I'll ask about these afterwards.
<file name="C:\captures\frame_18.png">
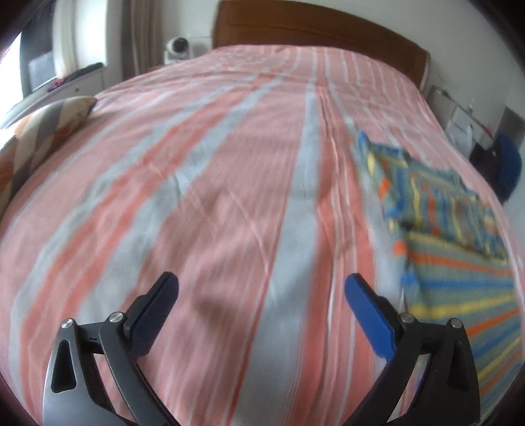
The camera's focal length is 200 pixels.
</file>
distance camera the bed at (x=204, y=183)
around 168 mm

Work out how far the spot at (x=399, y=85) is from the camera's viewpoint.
around 898 mm

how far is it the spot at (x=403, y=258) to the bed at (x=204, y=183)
around 178 mm

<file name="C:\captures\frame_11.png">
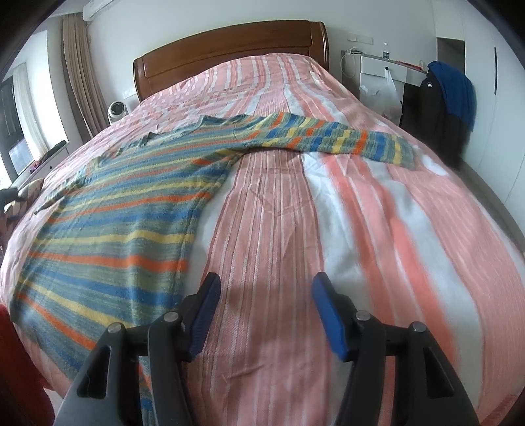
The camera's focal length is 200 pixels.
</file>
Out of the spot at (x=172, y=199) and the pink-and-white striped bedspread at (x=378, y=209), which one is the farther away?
the spot at (x=172, y=199)

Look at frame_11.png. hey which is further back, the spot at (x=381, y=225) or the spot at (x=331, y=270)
the spot at (x=381, y=225)

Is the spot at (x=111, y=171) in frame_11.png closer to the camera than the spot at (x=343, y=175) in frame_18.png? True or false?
false

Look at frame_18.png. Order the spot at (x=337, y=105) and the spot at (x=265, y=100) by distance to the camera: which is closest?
the spot at (x=265, y=100)

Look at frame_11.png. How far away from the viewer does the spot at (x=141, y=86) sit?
around 1353 mm

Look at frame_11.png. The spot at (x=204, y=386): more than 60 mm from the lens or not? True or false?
true

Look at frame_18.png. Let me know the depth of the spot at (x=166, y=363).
around 79 mm

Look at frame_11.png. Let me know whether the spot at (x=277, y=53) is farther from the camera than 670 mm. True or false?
true

